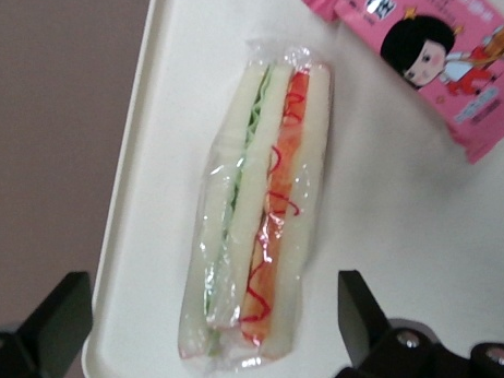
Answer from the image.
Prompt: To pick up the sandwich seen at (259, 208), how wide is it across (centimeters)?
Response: About 6.4 centimeters.

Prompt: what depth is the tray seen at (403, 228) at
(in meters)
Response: About 0.243 meters.

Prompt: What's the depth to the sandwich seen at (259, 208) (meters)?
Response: About 0.215 meters.

